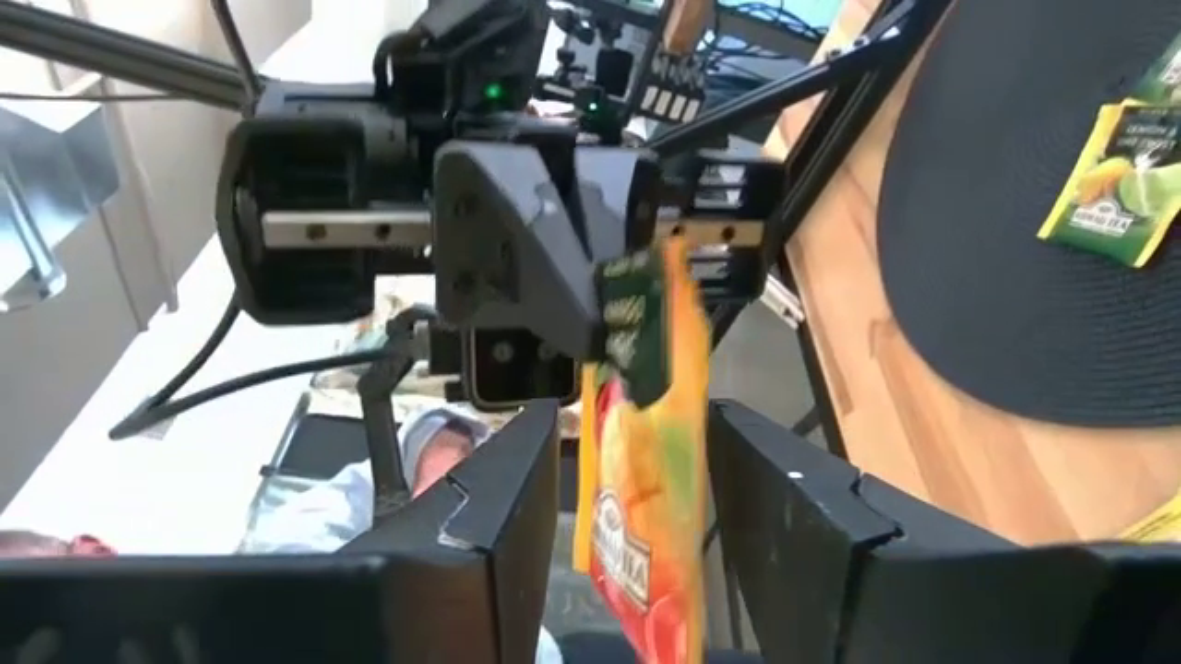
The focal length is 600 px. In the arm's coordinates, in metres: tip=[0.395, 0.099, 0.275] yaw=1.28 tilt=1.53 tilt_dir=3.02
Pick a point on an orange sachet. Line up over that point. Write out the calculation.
Orange sachet: at (644, 460)
Going straight down, the gripper lands at: (646, 432)
Gap right in the picture: about -0.005 m
Gap up in the picture: about -0.001 m
Picture right, in the arm's axes = (cos(yaw), sin(yaw)) = (cos(1.28), sin(1.28)) = (0.287, 0.958)
Picture up, in the arm's axes = (-sin(yaw), cos(yaw)) = (-0.958, 0.287)
Move = gap right * picture right + gap up * picture up = -0.005 * (0.287, 0.958) + (-0.001) * (-0.958, 0.287) = (0.000, -0.005) m
Target = tip + move = (0.395, 0.099) + (0.000, -0.005) = (0.395, 0.094) m
Length of the move = sqrt(0.000^2 + (-0.005)^2) = 0.005 m
Lined up before moving (within 0.02 m)? 0.005 < 0.02, so yes
